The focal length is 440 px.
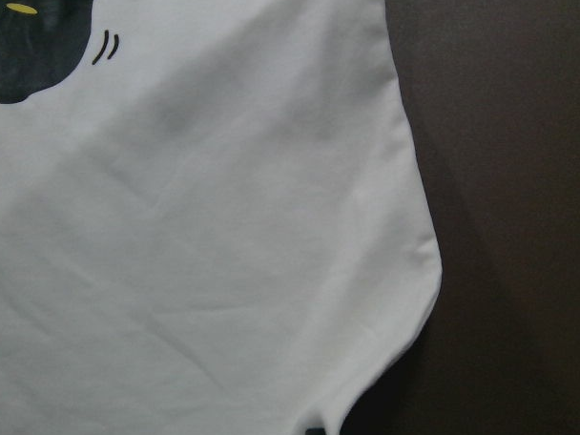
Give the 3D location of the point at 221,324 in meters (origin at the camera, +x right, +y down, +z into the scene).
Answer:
(-0.034, 0.054, 0.222)

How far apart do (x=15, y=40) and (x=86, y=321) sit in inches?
6.79

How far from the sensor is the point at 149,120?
23.9 cm

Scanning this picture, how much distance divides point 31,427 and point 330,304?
0.169 m

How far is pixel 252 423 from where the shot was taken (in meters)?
0.214

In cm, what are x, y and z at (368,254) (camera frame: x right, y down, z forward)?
(3.8, 1.8, 21.3)

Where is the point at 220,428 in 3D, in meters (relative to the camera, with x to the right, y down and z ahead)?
(-0.034, 0.104, 0.216)

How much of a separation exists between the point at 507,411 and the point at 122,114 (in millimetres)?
242

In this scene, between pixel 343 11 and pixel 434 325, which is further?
pixel 343 11

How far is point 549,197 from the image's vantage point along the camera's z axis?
202mm

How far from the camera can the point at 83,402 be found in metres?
0.227

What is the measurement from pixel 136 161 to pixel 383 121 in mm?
131

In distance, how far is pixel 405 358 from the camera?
207mm

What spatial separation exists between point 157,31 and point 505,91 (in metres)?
0.183

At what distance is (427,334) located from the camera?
206 millimetres

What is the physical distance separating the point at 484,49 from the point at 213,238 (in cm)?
16.3

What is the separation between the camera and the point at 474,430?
0.651 feet

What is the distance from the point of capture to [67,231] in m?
0.242

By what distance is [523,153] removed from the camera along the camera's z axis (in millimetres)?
206

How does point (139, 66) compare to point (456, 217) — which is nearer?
point (456, 217)
